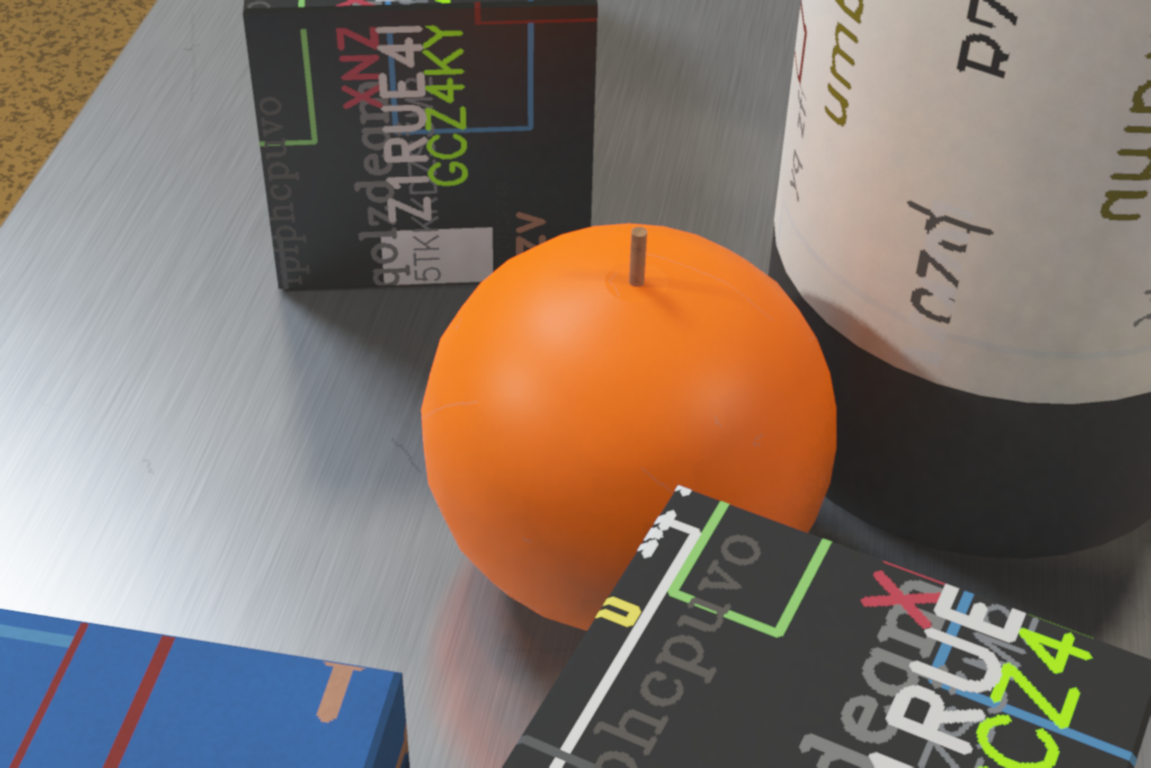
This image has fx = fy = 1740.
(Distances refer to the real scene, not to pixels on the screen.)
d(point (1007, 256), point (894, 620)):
85 millimeters.
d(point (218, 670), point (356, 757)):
21 millimeters.
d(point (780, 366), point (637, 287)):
26 millimeters.
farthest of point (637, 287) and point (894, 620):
Point (637, 287).
